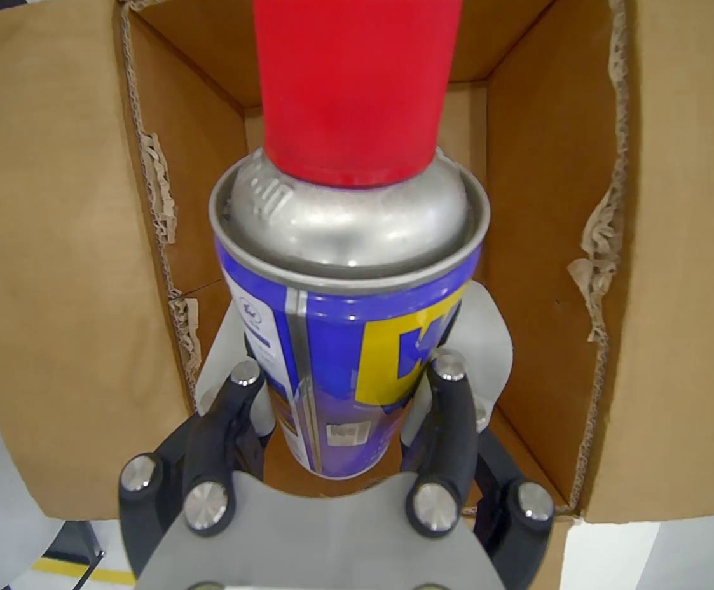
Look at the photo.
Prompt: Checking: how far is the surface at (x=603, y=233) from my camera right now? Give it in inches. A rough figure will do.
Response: 6 in

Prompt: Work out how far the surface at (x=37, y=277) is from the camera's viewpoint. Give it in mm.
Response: 138 mm

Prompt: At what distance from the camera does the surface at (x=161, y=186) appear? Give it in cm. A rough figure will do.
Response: 15 cm

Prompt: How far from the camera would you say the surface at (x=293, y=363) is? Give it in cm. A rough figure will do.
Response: 8 cm

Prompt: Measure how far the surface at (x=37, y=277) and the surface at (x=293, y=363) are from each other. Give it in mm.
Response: 165 mm

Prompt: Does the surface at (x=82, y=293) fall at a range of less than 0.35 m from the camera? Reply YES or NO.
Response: YES

